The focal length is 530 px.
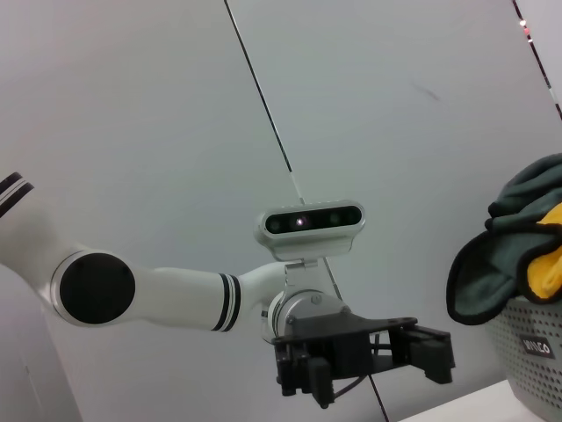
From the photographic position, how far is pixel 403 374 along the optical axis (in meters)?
0.760

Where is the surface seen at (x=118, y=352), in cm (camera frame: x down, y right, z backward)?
(19.6, -23.4, -74.6)

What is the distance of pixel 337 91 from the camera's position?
2.492 ft

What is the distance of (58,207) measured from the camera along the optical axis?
745mm

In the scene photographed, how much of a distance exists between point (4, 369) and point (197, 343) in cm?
33.2

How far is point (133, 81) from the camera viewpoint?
0.750 metres

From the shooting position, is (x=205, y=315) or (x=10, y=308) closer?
(x=205, y=315)

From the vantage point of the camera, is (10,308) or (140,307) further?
(10,308)

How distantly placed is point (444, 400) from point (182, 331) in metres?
0.383

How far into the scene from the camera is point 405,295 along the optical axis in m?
0.763

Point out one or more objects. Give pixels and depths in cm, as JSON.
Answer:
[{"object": "storage box", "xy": [527, 356], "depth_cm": 56.3}, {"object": "towel", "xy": [515, 251], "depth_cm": 54.4}]

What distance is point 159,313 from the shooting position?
1.567 feet

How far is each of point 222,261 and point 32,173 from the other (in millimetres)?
288

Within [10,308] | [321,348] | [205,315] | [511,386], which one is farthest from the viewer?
[10,308]

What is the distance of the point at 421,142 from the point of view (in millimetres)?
764

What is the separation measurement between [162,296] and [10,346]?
19.59 inches

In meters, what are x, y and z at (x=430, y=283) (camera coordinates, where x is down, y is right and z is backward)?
(0.102, 0.206, -0.764)

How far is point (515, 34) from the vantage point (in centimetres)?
76.3
